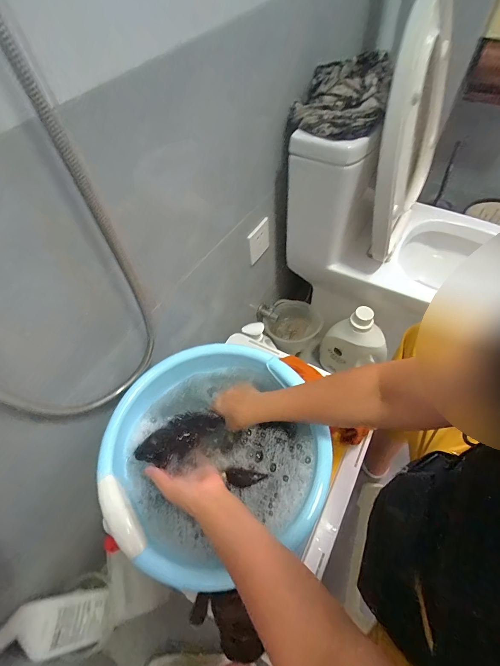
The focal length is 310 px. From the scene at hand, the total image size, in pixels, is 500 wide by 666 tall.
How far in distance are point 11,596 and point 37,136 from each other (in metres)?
0.75

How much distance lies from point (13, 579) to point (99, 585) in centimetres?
21.3

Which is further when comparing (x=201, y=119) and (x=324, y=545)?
(x=201, y=119)

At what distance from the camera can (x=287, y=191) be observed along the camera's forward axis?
72.0 cm

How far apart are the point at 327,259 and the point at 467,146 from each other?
648 mm

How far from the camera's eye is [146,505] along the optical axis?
1.496 ft

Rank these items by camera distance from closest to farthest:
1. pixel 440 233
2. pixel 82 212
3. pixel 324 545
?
pixel 82 212 < pixel 324 545 < pixel 440 233

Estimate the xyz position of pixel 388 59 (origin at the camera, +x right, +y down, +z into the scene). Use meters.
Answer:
(0.263, -0.521, 0.587)

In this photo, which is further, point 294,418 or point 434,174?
point 434,174

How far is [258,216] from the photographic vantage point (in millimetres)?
796

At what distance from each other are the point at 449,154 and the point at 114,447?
131.4cm

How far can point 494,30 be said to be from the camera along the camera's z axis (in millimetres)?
740

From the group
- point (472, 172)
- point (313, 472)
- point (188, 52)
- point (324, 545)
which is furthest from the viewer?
point (472, 172)

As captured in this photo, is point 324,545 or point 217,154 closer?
point 324,545

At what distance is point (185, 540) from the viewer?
0.43 metres

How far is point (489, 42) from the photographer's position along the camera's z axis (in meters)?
0.76

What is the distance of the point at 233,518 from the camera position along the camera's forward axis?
1.246 ft

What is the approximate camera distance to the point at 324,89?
2.105ft

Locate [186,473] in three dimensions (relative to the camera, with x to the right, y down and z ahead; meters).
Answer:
(-0.099, 0.220, 0.481)

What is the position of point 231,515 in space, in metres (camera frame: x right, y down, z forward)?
(-0.023, 0.227, 0.383)

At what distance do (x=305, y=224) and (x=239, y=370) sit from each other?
1.435 feet

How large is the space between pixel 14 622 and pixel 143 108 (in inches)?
41.12

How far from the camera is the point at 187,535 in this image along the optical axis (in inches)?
17.33
